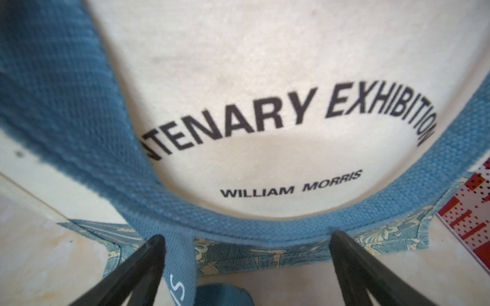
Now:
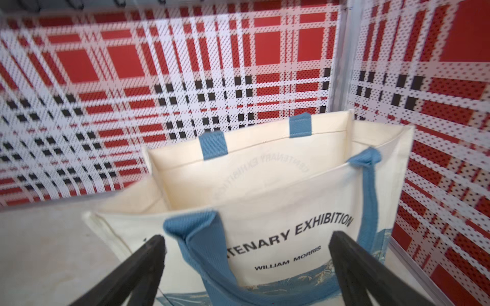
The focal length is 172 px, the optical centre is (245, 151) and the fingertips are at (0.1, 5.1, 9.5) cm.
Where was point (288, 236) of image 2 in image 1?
[308, 111]
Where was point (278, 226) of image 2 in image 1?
[289, 62]
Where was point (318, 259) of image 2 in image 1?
[348, 196]
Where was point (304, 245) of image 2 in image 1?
[333, 158]
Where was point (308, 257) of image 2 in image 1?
[334, 188]
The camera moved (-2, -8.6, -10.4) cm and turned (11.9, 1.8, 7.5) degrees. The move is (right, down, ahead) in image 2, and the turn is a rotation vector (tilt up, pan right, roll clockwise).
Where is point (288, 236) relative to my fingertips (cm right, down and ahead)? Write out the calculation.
In image 1: (308, 111)
Lens distortion: small
Corrected for the turn = (308, 111) rotated by (-11.9, -1.8, -7.5) degrees = (297, 140)
Parallax in y = 140 - 236 = -96 px
Pixels from centre = 140 - 151 = -11 px
Depth = (focal length * move down - pixels from centre * move ahead) / parallax = (172 * (-8.6) - (-11) * (-10.4)) / (-96) = (-1479.2 - 114.4) / (-96) = -1593.6 / (-96) = 16.6 cm
Right of the camera: about 4.1 cm
Down from the camera: about 7.6 cm
Offset = (right, down, depth) - fingertips = (4.1, 7.6, 16.6) - (0.1, 5.1, 9.5) = (4.0, 2.5, 7.1) cm
Would the fingertips close on that exact spot? no
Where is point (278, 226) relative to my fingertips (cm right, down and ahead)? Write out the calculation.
In image 1: (289, 62)
Lens distortion: small
Corrected for the turn = (289, 62) rotated by (-11.9, -1.8, -7.5) degrees = (271, 100)
Parallax in y = 100 - 226 = -126 px
Pixels from centre = 100 - 151 = -51 px
Depth = (focal length * move down - pixels from centre * move ahead) / parallax = (172 * (-8.6) - (-51) * (-10.4)) / (-126) = (-1479.2 - 530.4) / (-126) = -2009.6 / (-126) = 15.9 cm
Right of the camera: about 3.1 cm
Down from the camera: about 6.5 cm
Offset = (right, down, depth) - fingertips = (3.1, 6.5, 15.9) - (0.1, 5.1, 9.5) = (3.0, 1.4, 6.4) cm
Would the fingertips close on that exact spot? no
